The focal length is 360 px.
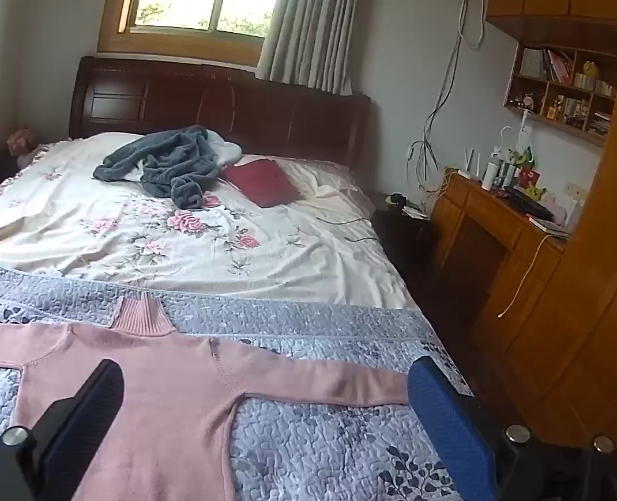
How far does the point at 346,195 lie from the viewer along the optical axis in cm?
174.5

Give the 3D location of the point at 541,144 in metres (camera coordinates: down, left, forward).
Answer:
(-0.778, -1.739, 2.095)

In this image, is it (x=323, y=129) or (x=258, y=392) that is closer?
(x=258, y=392)

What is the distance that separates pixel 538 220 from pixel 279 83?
165.8 cm

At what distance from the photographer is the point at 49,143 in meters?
1.72

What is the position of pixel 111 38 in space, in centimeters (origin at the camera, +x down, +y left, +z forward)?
(-133.5, 116.8, 162.7)

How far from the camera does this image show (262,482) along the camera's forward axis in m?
0.51

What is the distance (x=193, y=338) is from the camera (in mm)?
790

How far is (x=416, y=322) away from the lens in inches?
40.99

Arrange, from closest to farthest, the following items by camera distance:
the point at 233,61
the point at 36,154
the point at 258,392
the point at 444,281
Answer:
1. the point at 258,392
2. the point at 36,154
3. the point at 233,61
4. the point at 444,281

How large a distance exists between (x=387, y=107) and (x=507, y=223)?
3.443ft

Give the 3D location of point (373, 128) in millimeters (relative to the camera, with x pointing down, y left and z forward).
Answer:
(-804, -441, 2206)

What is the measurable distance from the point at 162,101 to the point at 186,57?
0.33 meters

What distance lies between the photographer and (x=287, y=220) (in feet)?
4.84

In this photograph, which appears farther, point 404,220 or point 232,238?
point 404,220

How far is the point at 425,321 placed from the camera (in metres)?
1.07

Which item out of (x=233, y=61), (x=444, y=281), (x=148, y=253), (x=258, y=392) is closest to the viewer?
(x=258, y=392)

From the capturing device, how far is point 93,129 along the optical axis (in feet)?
5.67

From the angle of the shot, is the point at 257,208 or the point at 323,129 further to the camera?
the point at 323,129

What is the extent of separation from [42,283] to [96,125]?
1392 mm

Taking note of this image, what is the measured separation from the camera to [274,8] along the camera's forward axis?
165.8 cm

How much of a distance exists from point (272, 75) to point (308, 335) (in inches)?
61.54

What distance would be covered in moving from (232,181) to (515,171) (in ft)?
6.65
